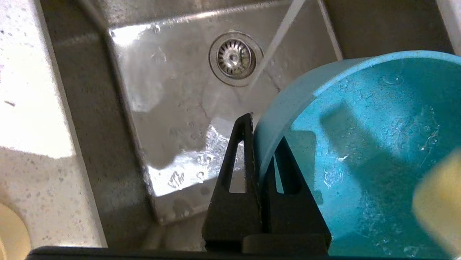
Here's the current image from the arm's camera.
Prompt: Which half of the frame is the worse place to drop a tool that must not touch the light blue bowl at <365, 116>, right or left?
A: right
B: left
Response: A

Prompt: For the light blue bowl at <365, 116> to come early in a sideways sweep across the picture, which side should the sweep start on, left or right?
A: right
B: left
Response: A

